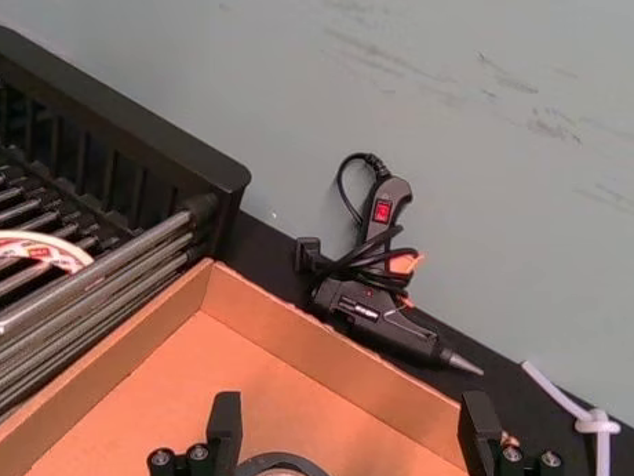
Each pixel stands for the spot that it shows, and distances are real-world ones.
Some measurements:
Say how far pixel x=217, y=204 is from pixel x=430, y=50.
Answer:
0.160 m
Find the depth of pixel x=273, y=53.
Answer:
0.377 m
What depth does the camera see pixel x=375, y=185 at?
Answer:
0.364 m
Please compare pixel x=268, y=254 and pixel x=217, y=204 and say which is nearer to the camera.
Answer:
Pixel x=217, y=204
Could you estimate how far pixel x=430, y=50 is from the camera?
Answer:
0.330 m
What's the camera's distance to pixel x=146, y=134?
Answer:
0.318 m
Along the viewing direction, how far away is pixel x=370, y=464?
Answer:
0.292 m
